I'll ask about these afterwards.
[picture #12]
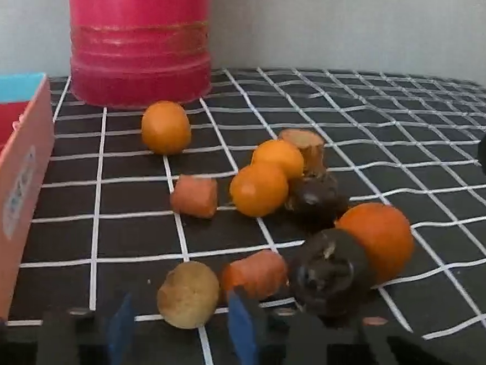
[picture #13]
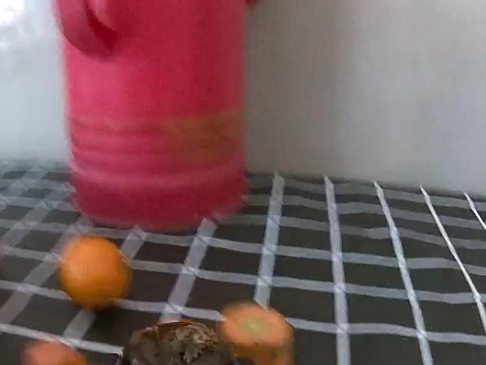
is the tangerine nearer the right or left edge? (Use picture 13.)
left

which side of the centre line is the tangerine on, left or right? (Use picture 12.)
left

